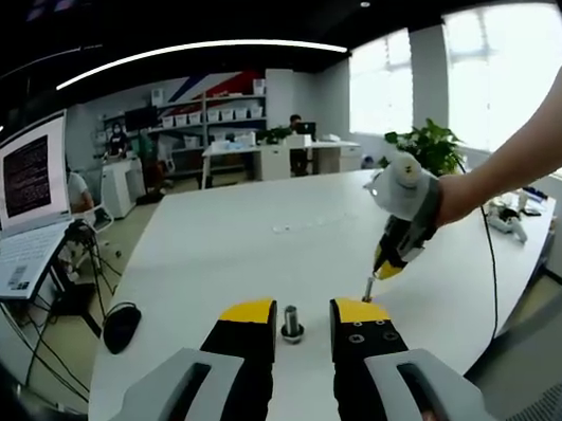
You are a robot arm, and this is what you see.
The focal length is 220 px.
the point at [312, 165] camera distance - 437.3 cm.
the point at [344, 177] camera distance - 125.3 cm.
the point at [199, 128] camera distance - 489.9 cm.
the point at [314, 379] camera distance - 24.0 cm.
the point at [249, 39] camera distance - 318.3 cm.
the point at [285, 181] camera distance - 122.9 cm.
